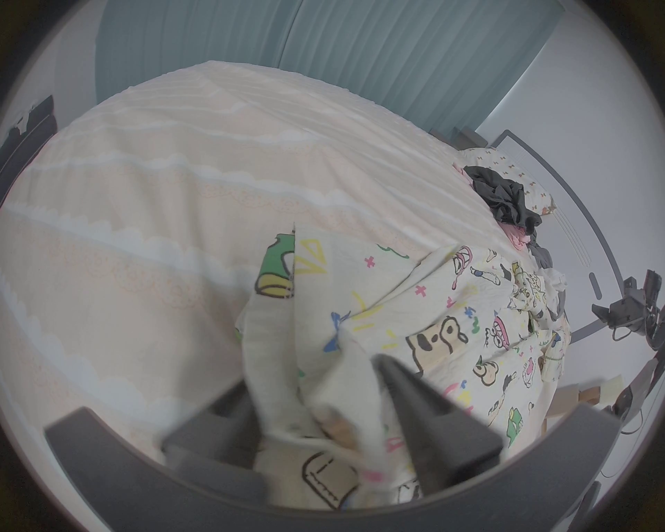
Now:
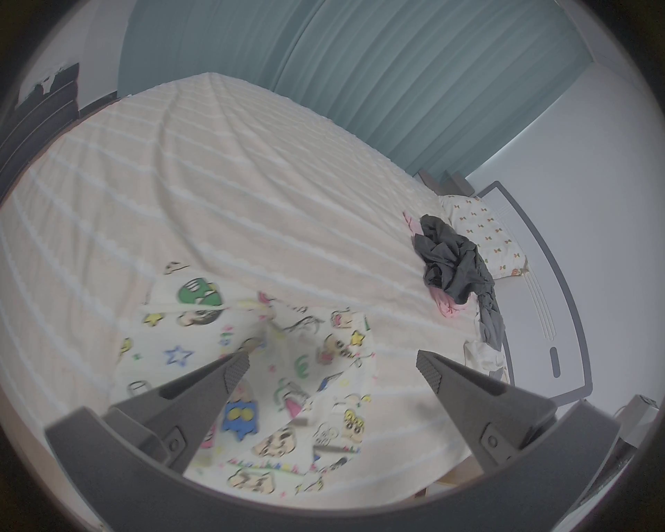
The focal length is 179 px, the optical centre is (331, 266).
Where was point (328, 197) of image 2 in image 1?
[412, 149]
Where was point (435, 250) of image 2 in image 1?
[496, 192]
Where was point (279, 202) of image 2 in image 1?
[392, 149]
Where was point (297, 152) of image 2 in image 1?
[359, 112]
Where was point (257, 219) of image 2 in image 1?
[391, 161]
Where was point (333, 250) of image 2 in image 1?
[448, 191]
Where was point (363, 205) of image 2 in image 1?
[432, 157]
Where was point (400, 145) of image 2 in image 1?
[412, 108]
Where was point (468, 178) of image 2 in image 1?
[477, 131]
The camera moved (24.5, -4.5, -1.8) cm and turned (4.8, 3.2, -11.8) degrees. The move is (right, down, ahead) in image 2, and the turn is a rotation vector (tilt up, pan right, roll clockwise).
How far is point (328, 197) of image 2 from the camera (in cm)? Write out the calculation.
In image 1: (412, 149)
Lens distortion: too large to triangulate
Estimated depth ≈ 43.5 cm
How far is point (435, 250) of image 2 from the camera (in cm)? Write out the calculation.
In image 1: (496, 192)
Lens distortion: too large to triangulate
Estimated depth ≈ 50.8 cm
